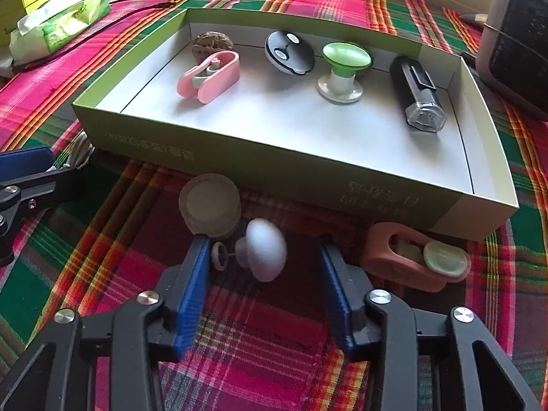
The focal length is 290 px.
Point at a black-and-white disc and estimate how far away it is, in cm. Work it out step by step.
Position in the image: (289, 53)
Edges: (266, 39), (313, 68)
Size in pixels = sqrt((313 - 266)**2 + (68 - 39)**2) = 55 px
True size ~ 4.0 cm
Distance from the camera = focal length * true size / size in pixels = 290 * 4.0 / 55 = 21.1 cm
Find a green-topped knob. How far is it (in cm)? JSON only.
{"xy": [345, 65], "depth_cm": 16.7}
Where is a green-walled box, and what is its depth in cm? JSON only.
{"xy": [310, 160], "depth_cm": 11.4}
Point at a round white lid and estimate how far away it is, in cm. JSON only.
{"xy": [211, 204], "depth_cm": 12.3}
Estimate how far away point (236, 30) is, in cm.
22.9
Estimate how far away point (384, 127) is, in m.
0.175
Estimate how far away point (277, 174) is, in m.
0.128
